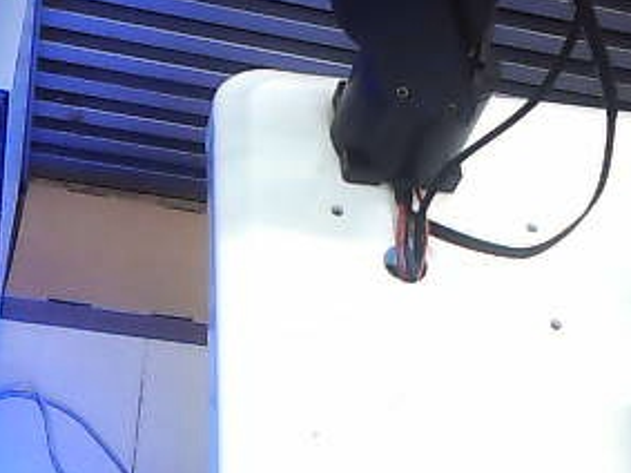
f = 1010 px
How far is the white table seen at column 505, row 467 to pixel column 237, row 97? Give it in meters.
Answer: roughly 0.204m
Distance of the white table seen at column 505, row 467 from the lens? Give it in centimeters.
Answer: roughly 40.0cm
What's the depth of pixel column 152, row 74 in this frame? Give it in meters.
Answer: roughly 1.171m
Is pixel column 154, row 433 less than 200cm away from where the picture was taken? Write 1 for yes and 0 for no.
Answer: 1
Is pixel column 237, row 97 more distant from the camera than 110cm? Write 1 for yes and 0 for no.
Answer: 0
